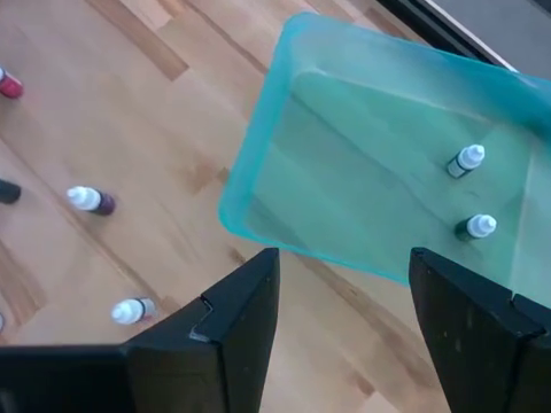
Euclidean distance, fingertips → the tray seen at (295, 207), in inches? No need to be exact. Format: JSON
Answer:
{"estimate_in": 9}
